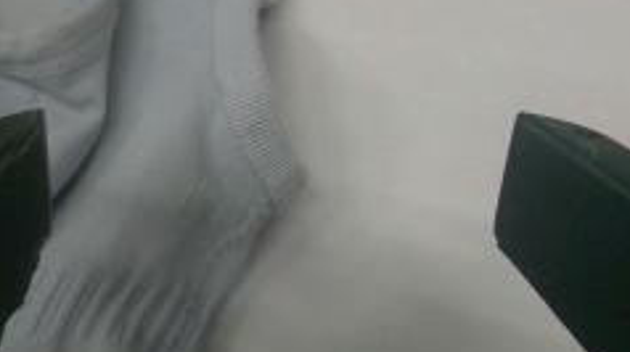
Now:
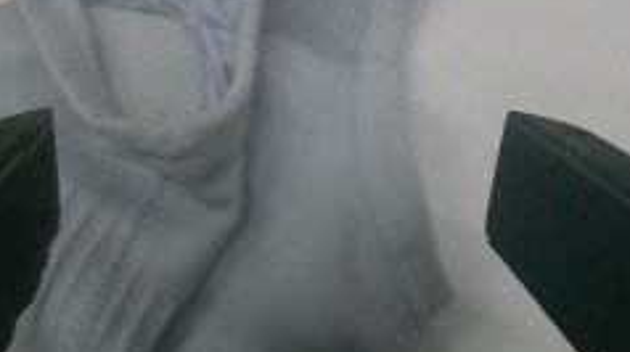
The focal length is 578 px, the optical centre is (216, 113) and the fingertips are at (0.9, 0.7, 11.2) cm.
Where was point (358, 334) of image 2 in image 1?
[213, 209]
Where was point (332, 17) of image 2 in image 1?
out of view
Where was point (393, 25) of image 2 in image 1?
out of view
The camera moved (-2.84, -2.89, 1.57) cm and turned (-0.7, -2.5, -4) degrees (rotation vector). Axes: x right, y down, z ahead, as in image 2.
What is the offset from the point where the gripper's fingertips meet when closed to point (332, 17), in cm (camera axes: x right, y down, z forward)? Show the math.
Same point in image 1: out of view, so can't triangulate
Depth by eye: about 22.8 cm
Right of the camera = (x - centre x) * depth / focal length = (332 - 216) * 22.8 / 578 = 4.6 cm
Down from the camera = (y - centre y) * depth / focal length = (17 - 113) * 22.8 / 578 = -3.8 cm
Offset = (right, down, depth) - fingertips = (4.6, -3.8, 22.8) - (0.9, 0.7, 11.2) = (3.7, -4.5, 11.6) cm
Between the fingers? no
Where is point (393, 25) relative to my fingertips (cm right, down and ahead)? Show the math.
Same point in image 1: out of view, so can't triangulate
Depth by eye: about 22.3 cm
Right of the camera = (x - centre x) * depth / focal length = (393 - 216) * 22.3 / 578 = 6.8 cm
Down from the camera = (y - centre y) * depth / focal length = (25 - 113) * 22.3 / 578 = -3.4 cm
Offset = (right, down, depth) - fingertips = (6.8, -3.4, 22.3) - (0.9, 0.7, 11.2) = (5.9, -4.1, 11.1) cm
Between the fingers? no
